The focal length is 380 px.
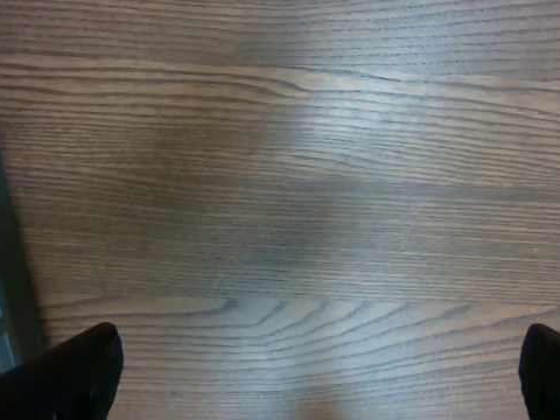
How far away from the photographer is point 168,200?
26.8cm

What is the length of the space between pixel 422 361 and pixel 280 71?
24.0 centimetres

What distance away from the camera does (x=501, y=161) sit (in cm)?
24.9

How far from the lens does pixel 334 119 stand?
0.818ft

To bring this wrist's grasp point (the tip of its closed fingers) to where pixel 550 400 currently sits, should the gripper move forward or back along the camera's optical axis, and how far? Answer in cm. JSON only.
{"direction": "back", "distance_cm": 2.2}

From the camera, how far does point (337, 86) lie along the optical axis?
24.4 centimetres

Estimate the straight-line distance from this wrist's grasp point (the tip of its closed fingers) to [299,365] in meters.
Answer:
0.217

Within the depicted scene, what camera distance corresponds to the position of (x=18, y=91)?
0.256 m

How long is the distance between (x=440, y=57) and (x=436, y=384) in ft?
0.810

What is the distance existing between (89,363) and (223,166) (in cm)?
18.5

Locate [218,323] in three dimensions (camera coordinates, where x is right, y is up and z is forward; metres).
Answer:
(-0.045, -0.085, 0.289)

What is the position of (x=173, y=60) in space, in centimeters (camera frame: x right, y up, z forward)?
(-6.7, 9.5, 24.6)

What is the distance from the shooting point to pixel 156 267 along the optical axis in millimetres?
280

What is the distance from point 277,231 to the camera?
269 mm

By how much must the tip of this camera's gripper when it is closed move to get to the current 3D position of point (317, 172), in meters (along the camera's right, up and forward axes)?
(0.018, 0.060, 0.163)

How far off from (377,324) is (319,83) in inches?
7.11

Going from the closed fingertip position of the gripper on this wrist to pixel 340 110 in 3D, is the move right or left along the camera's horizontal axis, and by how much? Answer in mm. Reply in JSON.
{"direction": "right", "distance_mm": 32}

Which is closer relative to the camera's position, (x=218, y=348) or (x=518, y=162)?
(x=518, y=162)

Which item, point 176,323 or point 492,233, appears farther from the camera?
point 176,323

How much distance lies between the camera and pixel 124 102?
0.254 meters

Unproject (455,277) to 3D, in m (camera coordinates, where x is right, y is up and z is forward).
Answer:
(0.131, -0.050, 0.271)

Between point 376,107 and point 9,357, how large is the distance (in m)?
0.293

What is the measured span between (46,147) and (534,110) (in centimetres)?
32.8

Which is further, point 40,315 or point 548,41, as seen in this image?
point 40,315

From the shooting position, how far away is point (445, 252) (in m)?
0.267
